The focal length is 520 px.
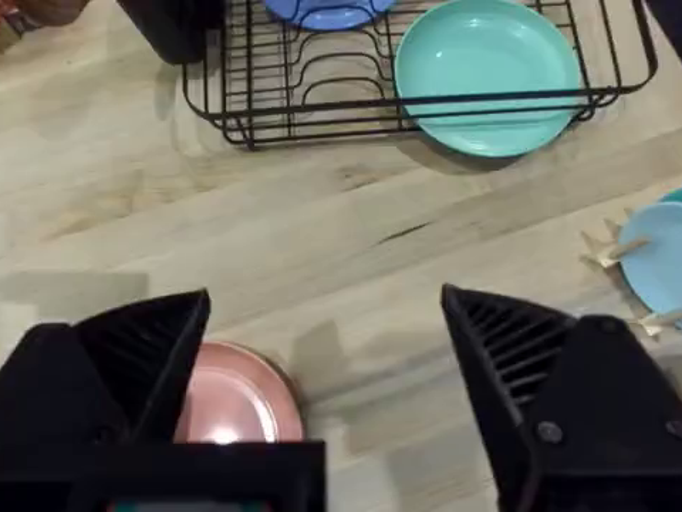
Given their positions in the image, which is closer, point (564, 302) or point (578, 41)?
point (564, 302)

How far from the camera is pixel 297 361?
472mm

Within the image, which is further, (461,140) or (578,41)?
(578,41)

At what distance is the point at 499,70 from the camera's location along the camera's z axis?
530mm

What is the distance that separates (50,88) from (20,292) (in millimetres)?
222

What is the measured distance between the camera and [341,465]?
451 mm

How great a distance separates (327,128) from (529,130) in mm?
196

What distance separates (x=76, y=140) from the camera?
1.717 ft

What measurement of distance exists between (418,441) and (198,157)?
1.125 feet

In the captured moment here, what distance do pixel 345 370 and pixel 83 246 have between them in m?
0.280

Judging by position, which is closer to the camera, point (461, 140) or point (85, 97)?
point (461, 140)

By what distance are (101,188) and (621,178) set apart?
1.692 ft

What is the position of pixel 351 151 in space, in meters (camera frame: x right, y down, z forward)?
(0.010, -0.106, 0.525)

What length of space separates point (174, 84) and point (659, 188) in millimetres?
502

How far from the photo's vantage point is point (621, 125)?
21.15 inches

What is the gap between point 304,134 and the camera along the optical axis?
529 mm

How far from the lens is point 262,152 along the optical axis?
20.59 inches

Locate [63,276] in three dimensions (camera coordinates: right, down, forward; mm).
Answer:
(-266, 20, 486)

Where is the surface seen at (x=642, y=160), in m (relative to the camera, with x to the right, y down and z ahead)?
(0.299, -0.096, 0.527)

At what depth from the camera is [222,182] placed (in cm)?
51.4

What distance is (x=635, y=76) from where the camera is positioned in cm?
55.3
